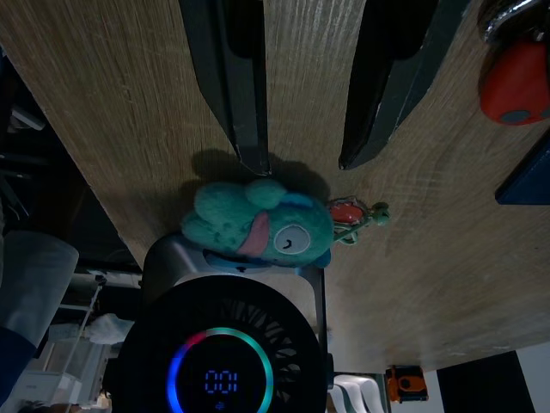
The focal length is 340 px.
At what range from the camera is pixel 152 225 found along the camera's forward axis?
0.296 meters

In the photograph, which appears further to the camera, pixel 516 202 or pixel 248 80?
pixel 516 202

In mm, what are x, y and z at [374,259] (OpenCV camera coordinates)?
(102, 49, 344)

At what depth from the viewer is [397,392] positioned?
820mm

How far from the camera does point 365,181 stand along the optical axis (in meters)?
0.236

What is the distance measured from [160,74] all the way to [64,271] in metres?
0.880

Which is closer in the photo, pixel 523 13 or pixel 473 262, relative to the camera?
pixel 523 13

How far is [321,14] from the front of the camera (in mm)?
141

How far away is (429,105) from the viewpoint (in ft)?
0.586

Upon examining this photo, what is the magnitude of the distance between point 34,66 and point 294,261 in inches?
7.11

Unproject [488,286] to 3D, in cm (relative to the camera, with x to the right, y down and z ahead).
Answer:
(25.5, 9.0, 39.9)

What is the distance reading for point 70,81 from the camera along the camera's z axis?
17.4 cm

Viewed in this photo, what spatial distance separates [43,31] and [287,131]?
0.124 metres

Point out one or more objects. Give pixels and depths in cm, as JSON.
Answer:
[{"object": "red fob", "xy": [515, 82], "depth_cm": 14.9}]

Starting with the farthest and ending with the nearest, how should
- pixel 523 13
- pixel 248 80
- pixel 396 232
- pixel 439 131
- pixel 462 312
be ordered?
pixel 462 312 > pixel 396 232 > pixel 439 131 > pixel 523 13 > pixel 248 80

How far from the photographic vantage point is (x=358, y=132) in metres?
0.089

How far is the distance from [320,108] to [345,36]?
1.58 inches

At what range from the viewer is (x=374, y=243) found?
31.3 centimetres
